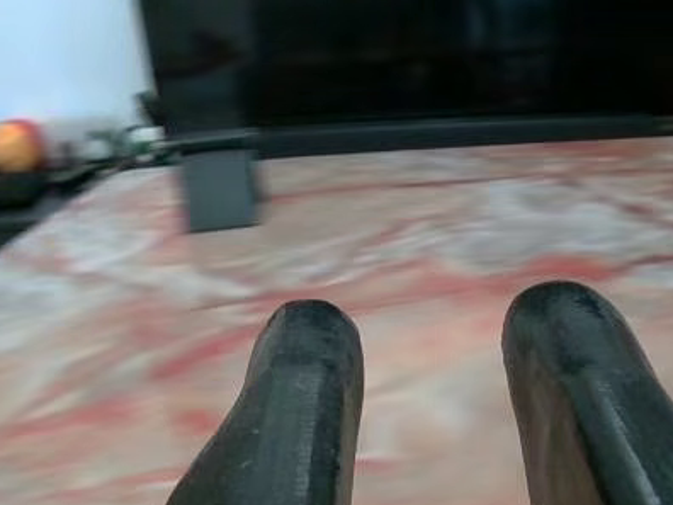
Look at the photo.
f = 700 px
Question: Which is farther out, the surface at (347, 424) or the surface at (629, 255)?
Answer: surface at (629, 255)

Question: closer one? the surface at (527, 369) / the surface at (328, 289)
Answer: surface at (527, 369)

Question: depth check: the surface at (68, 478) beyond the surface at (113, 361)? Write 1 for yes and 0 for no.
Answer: 0

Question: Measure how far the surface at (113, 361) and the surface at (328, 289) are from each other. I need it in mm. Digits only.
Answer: 137

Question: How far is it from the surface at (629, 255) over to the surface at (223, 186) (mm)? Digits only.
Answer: 324

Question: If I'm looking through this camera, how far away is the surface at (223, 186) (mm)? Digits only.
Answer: 583

